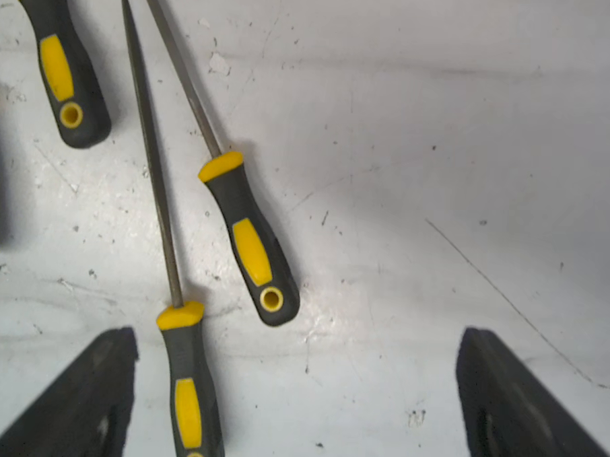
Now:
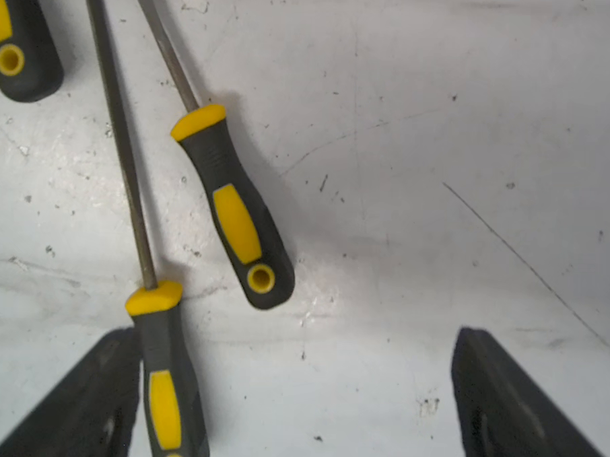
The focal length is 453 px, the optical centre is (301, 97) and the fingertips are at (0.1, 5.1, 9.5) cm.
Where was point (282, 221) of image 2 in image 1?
[289, 250]
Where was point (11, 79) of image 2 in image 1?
[72, 130]
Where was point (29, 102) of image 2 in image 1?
[83, 148]
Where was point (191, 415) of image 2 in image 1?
[210, 419]
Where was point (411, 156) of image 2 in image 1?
[399, 196]
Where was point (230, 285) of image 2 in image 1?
[245, 305]
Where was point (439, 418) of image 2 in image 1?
[428, 428]
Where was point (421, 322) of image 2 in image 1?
[408, 341]
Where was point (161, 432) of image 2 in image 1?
[184, 433]
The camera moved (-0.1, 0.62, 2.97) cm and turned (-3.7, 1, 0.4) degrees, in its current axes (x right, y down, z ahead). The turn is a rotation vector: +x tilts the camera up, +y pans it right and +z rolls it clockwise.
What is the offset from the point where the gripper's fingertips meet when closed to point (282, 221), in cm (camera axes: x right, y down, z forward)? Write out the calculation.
Match in image 1: (289, 250)
Lens distortion: small
Without the rotation = (289, 250) rotated by (3.7, -1, -0.4) degrees = (282, 218)
Disparity in y = 218 - 221 = -3 px, too small to triangulate
Depth by eye ≈ 14.8 cm
Right of the camera ≈ -0.6 cm
Down from the camera ≈ 3.8 cm
From the fingertips = (right, down, depth) - fingertips = (-0.6, 3.8, 14.8) - (0.1, 5.1, 9.5) = (-0.7, -1.3, 5.3) cm
Would the fingertips close on that exact spot? no
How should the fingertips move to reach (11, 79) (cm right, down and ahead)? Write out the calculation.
Match in image 1: (72, 130)
Lens distortion: small
Without the rotation = (72, 130) rotated by (3.7, -1, -0.4) degrees = (63, 102)
Disparity in x = 63 - 11 = 52 px
Pixels from centre = 63 - 301 = -238 px
Depth = (focal length * move right - pixels from centre * move ahead) / disparity = (453 * (-0.1) - (-238) * 2.97) / 52 = (-45.3 - (-706.86)) / 52 = 661.56 / 52 = 12.7 cm
Right of the camera = (x - centre x) * depth / focal length = (11 - 301) * 12.7 / 453 = -8.1 cm
Down from the camera = (y - centre y) * depth / focal length = (79 - 97) * 12.7 / 453 = -0.5 cm
From the fingertips = (right, down, depth) - fingertips = (-8.1, -0.5, 12.7) - (0.1, 5.1, 9.5) = (-8.2, -5.6, 3.2) cm
Would the fingertips close on that exact spot? no
